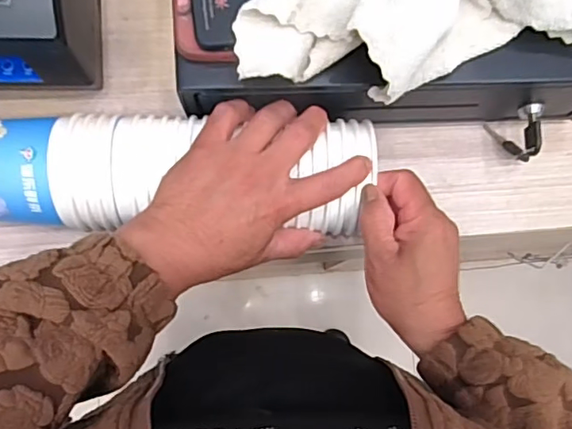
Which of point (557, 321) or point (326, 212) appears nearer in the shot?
point (326, 212)

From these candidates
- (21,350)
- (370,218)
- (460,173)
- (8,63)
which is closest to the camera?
(21,350)

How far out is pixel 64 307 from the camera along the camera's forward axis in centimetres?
28.0

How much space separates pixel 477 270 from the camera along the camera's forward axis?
1.33 m

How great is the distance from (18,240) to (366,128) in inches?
11.58

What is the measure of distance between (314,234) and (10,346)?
21.5cm

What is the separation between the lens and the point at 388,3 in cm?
34.0

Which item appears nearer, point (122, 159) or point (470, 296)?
point (122, 159)

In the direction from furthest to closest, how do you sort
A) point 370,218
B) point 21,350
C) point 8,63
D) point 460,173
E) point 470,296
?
point 470,296
point 460,173
point 8,63
point 370,218
point 21,350

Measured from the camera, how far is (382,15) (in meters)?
0.34

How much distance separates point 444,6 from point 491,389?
0.775ft

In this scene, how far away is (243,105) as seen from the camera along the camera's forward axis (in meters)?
0.38

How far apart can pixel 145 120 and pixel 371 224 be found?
17.5 centimetres

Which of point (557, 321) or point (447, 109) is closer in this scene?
point (447, 109)

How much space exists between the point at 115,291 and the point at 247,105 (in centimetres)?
16.1

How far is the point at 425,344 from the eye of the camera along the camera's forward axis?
0.35 meters

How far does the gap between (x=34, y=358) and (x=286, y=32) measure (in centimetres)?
24.1

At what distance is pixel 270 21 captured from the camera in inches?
13.66

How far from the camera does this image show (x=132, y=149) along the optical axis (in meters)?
0.38

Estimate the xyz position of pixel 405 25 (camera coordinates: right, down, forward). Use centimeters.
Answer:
(7.3, -11.2, 33.6)

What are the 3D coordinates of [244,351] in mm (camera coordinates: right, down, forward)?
(-30, 103, 387)

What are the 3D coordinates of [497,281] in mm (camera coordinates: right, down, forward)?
(547, 174, 1339)

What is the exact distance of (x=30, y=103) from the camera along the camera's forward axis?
470mm
